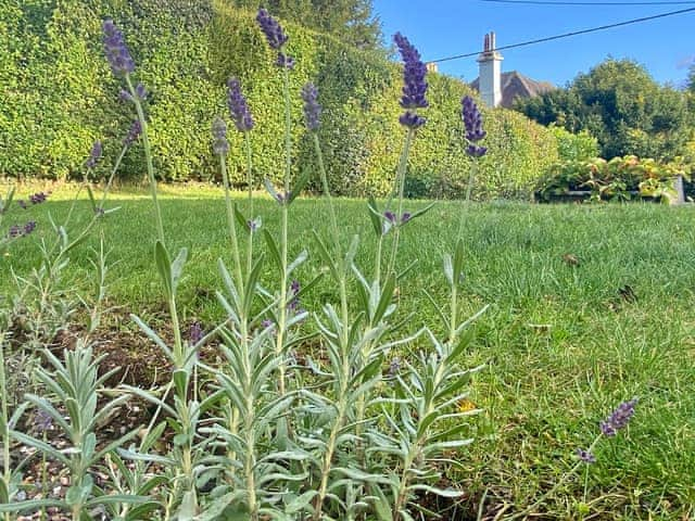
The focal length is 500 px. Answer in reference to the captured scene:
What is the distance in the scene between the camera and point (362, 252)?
9.99ft

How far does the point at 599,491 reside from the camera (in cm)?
105

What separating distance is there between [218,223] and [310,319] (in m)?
3.06

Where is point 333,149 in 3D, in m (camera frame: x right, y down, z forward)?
(-0.31, -2.56, 11.55)

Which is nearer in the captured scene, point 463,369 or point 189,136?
point 463,369

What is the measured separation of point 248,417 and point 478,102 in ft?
46.0

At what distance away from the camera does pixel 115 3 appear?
29.8 ft

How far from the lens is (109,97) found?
9.01 m

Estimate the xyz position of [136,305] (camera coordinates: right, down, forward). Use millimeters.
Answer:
(-912, 195, 2168)

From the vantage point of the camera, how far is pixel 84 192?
805 cm

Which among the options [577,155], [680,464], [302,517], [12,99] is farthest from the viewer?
[577,155]

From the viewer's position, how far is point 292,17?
22.2m

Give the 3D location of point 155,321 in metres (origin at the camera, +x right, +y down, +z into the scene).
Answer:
(-0.76, 0.24, 2.00)

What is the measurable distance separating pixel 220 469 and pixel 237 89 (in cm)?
65

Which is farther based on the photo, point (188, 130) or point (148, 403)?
point (188, 130)

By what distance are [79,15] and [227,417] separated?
1006cm

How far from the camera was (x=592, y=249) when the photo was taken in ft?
9.86

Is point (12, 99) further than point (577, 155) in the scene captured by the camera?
No

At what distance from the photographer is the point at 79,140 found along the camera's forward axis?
29.0 ft

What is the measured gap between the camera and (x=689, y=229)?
381 centimetres

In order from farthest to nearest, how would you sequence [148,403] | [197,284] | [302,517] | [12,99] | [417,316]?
[12,99]
[197,284]
[417,316]
[148,403]
[302,517]

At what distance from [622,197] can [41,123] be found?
32.4ft

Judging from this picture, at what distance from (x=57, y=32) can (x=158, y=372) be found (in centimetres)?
920
